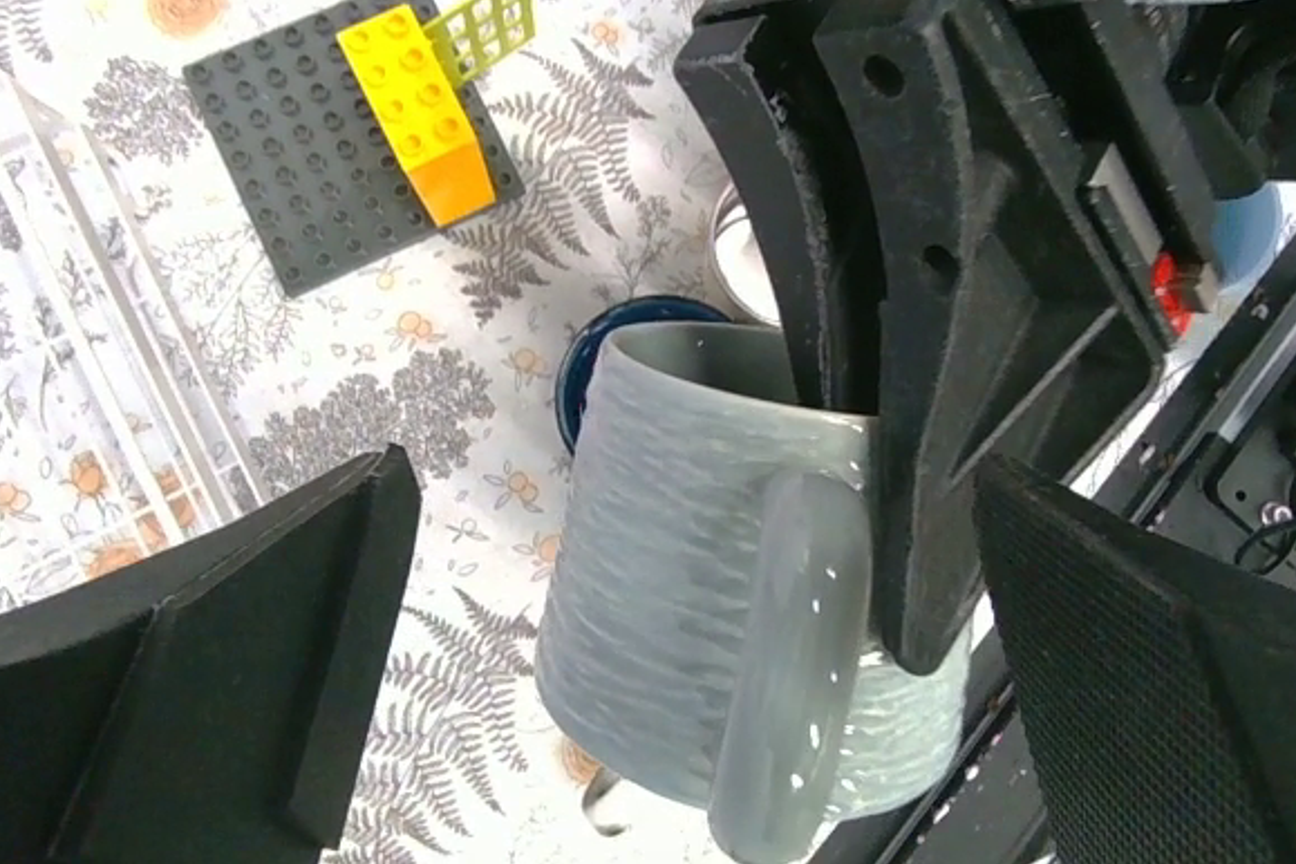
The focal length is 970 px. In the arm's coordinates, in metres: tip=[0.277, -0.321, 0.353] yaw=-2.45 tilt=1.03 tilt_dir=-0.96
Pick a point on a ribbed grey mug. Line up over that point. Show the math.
Ribbed grey mug: pixel (710, 621)
Going straight down, the gripper lands at: (667, 467)
Offset right in the image ~ 0.008 m
Offset up in the image ~ -0.028 m
Image right, in the arm's axes = (cos(yaw), sin(yaw)) = (cos(-2.45), sin(-2.45)) = (-0.770, -0.638)
Image up, in the arm's axes = (-sin(yaw), cos(yaw)) = (0.638, -0.770)
Move = offset right * image right + offset up * image up = 0.008 * (-0.770, -0.638) + (-0.028) * (0.638, -0.770) = (-0.024, 0.016) m
Target = tip + move = (0.277, -0.321) + (-0.024, 0.016) = (0.253, -0.305) m
Distance to move = sqrt((-0.024)**2 + 0.016**2) = 0.029 m
Lined up before the move (within 0.02 m)? 0.029 >= 0.02, so no
